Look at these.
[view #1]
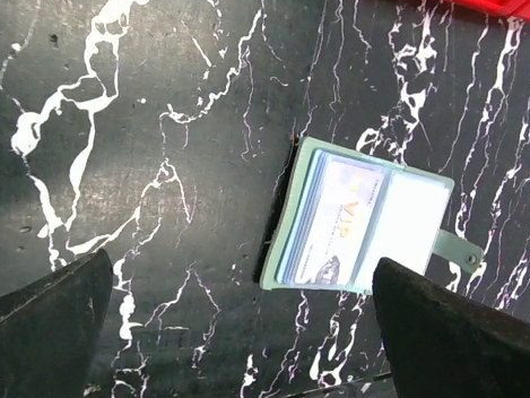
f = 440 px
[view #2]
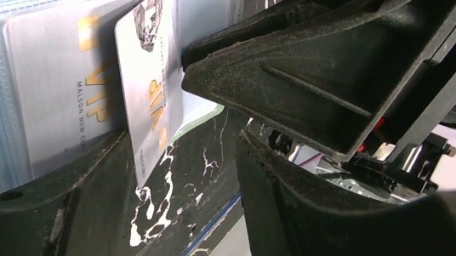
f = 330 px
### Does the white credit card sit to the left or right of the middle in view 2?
Left.

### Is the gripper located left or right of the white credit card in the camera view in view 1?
Left.

